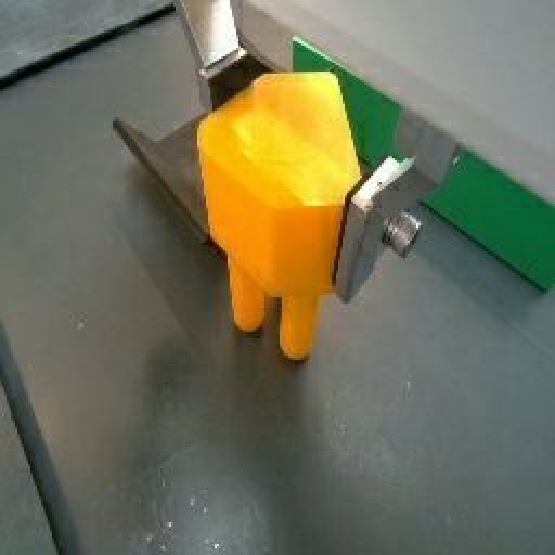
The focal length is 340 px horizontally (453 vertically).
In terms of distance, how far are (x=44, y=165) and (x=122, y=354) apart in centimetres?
16.6

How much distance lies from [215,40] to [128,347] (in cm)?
14.1

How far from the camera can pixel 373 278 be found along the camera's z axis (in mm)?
227

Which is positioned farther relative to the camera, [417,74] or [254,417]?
[254,417]

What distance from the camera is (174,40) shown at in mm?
377

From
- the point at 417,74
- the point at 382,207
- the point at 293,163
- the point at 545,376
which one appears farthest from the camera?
the point at 545,376

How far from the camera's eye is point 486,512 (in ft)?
0.535

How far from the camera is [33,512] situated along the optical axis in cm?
15.3

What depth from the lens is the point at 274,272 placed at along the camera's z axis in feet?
0.456

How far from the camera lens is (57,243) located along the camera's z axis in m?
0.243

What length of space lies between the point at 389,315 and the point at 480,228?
8.5 centimetres

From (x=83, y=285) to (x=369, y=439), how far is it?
195 mm

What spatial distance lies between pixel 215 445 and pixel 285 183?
0.114m

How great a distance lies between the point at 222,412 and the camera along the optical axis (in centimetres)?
18.7

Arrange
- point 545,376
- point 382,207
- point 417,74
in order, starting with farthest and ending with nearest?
point 545,376 > point 382,207 > point 417,74

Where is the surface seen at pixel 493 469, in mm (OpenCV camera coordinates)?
(114, 74, 172)

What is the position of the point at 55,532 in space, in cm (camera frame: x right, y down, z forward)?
(-10.4, 9.2, 16.1)

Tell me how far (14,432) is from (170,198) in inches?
4.95

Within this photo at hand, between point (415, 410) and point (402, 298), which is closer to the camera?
point (415, 410)

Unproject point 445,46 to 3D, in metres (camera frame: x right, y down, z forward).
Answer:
(0.033, -0.033, 0.063)

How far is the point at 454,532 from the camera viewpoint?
0.524 feet

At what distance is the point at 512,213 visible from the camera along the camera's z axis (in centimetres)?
21.3

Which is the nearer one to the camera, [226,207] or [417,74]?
[417,74]
